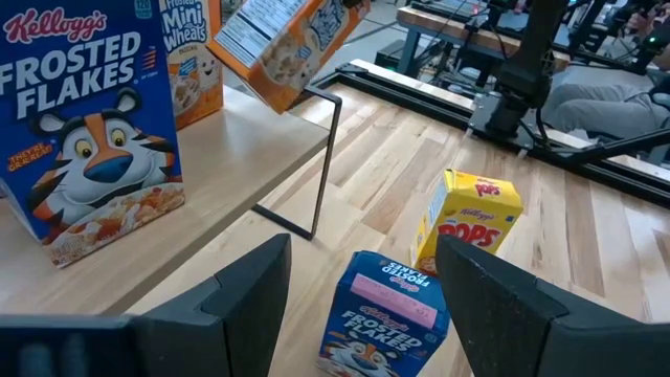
Going from the yellow cereal box near column 475, row 208 to the orange box near column 190, row 21 in camera left/right, up/down and forward/back terms: 23.6 cm left, 13.7 cm up and 8.4 cm back.
In the image, the sideways direction toward the blue cereal box near column 387, row 325 for the gripper is right.
For the blue cereal box near column 387, row 325 versus the yellow cereal box near column 475, row 208 in the camera frame, the vertical direction is down.
toward the blue cereal box near column 387, row 325, the camera-relative depth direction for the yellow cereal box near column 475, row 208: closer
